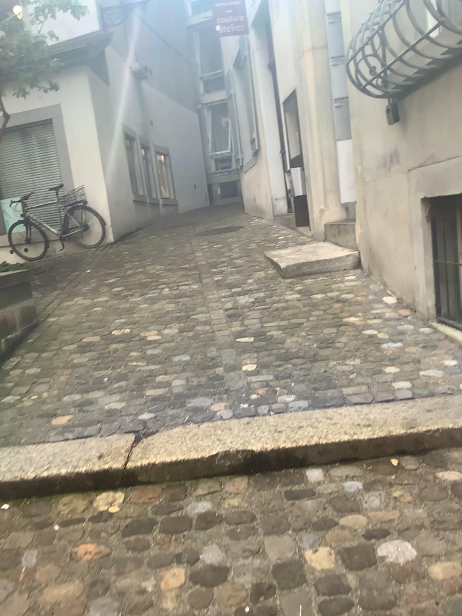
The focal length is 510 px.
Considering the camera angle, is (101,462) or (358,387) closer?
(101,462)

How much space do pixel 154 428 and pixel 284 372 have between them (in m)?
0.76

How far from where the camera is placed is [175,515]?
71.5 inches

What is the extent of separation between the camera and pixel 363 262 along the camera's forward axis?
13.6 ft

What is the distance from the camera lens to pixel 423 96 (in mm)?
2758

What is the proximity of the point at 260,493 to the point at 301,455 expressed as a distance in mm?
242

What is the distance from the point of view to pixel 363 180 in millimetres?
3855

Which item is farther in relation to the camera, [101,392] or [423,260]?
[423,260]

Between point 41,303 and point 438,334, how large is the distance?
10.3ft

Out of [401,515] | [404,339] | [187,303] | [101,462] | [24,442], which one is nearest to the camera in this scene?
[401,515]

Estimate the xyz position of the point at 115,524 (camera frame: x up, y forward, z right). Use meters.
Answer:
(-0.79, 1.81, -0.41)

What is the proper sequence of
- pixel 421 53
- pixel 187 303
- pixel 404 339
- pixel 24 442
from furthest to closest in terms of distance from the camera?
pixel 187 303
pixel 404 339
pixel 421 53
pixel 24 442

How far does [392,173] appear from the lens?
10.8 ft

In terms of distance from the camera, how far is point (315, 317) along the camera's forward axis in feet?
10.9

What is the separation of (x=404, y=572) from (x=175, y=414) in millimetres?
1192

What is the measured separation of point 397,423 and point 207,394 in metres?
0.91

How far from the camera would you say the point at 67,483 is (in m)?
2.03

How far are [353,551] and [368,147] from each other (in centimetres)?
284

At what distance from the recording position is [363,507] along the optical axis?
175 centimetres

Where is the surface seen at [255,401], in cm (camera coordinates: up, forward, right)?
(-47, 240, 12)

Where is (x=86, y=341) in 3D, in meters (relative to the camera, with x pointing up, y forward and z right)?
(-0.27, 3.37, -0.95)

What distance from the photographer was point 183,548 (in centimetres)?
168
